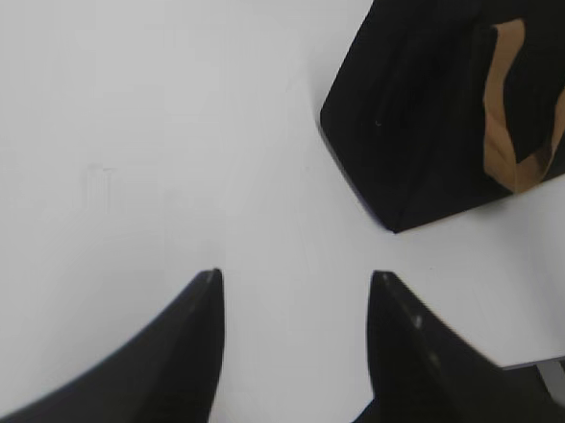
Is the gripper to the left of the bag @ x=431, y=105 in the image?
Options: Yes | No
Yes
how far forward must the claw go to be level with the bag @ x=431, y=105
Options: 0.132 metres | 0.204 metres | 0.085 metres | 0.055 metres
0.204 metres
